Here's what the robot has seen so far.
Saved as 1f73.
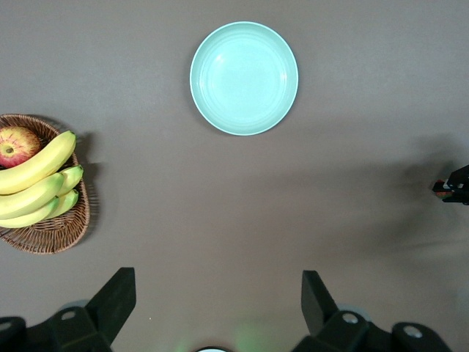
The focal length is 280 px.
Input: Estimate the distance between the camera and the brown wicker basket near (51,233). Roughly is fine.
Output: 587 mm
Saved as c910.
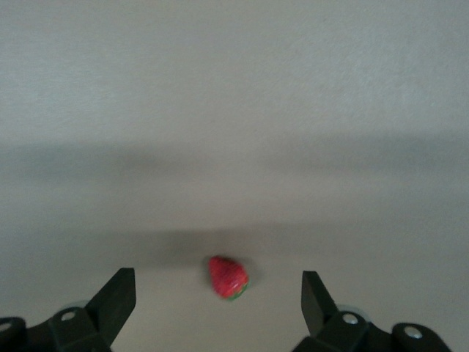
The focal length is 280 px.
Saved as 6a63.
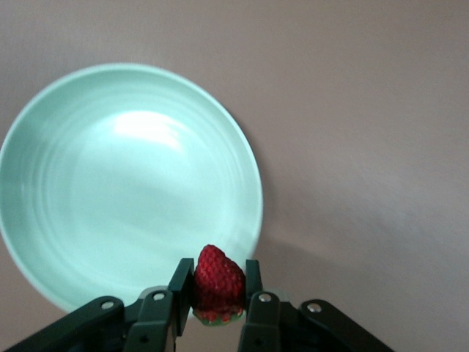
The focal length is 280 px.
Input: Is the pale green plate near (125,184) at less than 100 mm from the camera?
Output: No
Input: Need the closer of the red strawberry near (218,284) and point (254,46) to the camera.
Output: The red strawberry near (218,284)
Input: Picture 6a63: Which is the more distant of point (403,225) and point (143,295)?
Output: Point (403,225)
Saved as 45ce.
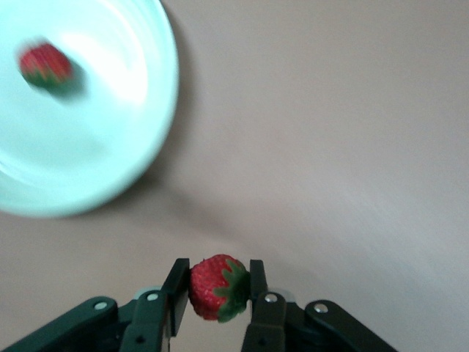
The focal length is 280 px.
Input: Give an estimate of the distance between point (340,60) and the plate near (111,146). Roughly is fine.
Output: 183 mm
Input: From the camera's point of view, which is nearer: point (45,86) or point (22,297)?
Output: Point (45,86)
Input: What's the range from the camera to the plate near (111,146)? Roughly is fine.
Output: 211 mm
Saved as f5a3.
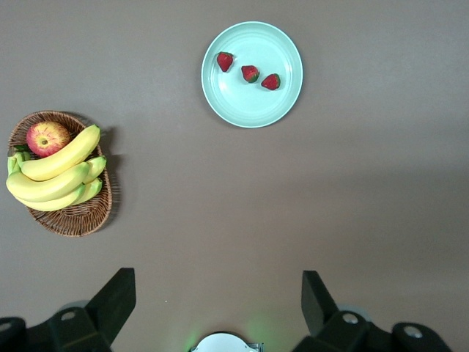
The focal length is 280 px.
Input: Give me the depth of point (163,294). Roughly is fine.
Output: 705 mm
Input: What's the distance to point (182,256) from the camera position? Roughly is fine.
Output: 678 mm
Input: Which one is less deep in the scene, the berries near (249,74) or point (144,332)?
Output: The berries near (249,74)
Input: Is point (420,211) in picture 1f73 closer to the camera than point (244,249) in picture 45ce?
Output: No
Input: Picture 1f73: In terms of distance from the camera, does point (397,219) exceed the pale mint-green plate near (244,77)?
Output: Yes
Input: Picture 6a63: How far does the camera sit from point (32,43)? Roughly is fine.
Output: 221 mm
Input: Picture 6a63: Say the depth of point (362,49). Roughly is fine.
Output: 223 mm
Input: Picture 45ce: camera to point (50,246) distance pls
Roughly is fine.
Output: 226 mm
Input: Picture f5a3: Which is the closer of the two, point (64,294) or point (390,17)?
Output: Point (390,17)
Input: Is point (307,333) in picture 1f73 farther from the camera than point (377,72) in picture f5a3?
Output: Yes
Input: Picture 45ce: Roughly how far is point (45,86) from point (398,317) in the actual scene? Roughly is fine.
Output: 315 mm
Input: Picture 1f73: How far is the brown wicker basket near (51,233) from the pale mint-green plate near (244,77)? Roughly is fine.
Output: 506 mm
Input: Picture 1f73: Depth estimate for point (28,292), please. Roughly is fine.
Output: 628 mm
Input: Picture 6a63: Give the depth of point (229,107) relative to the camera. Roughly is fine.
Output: 228 mm
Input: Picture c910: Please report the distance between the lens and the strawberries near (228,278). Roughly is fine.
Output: 230 mm
